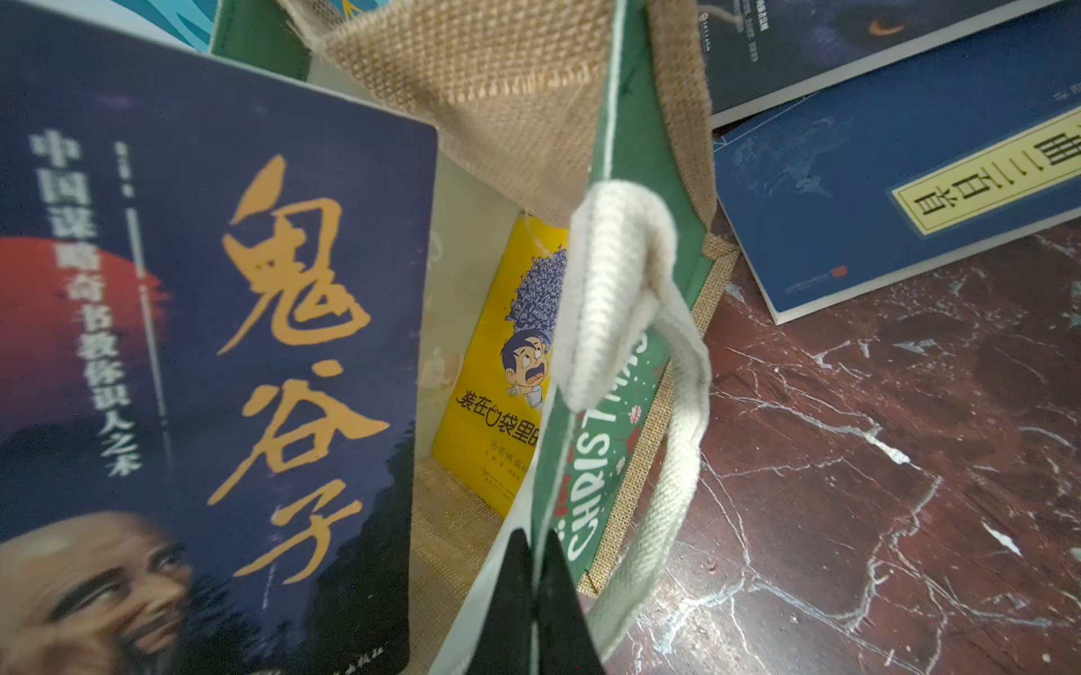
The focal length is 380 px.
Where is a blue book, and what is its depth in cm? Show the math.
Pixel: (918, 165)
Edge pixels: (888, 68), (958, 258)
Apparent size = √((958 - 888)² + (258 - 68)²) = 202 px
Real size ≈ 11.4 cm
Depth = focal length × real size / apparent size = 380 × 11.4 / 202 = 21.4 cm
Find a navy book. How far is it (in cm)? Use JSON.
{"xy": [215, 205], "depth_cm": 8.5}
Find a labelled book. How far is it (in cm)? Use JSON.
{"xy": [782, 50], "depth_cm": 24.8}
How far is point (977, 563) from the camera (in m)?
0.19
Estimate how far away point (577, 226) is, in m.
0.07
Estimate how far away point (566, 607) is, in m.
0.07
